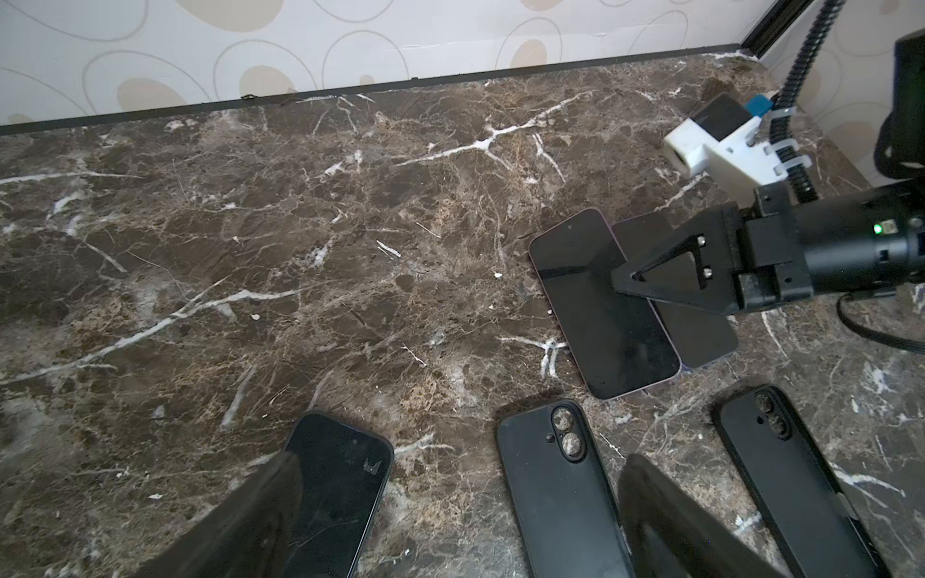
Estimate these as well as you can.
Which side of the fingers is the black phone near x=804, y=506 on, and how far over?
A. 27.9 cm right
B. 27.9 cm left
A
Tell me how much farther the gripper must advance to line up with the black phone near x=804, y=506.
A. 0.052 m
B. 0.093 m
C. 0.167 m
B
